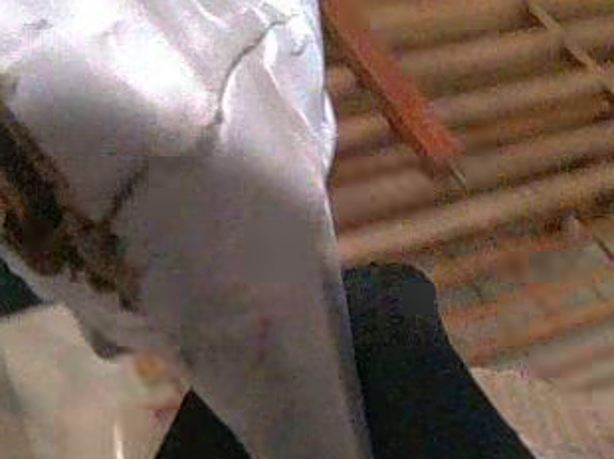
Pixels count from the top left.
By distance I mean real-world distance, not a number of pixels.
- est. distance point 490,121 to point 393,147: 0.08 metres
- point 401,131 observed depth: 0.45 metres
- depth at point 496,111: 0.50 metres
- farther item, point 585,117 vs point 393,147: point 585,117
